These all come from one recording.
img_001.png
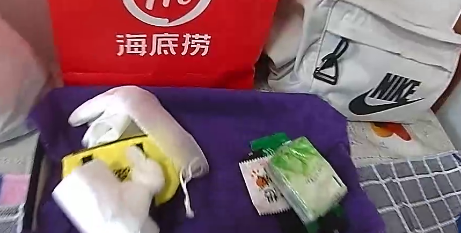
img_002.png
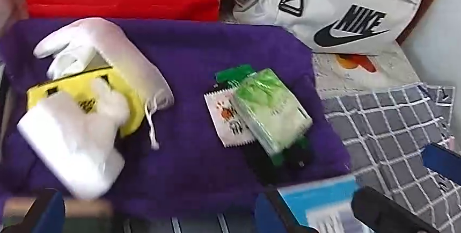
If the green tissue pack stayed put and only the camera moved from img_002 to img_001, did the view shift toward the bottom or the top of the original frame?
the top
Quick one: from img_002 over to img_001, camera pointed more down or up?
up
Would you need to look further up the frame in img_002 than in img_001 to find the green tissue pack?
yes
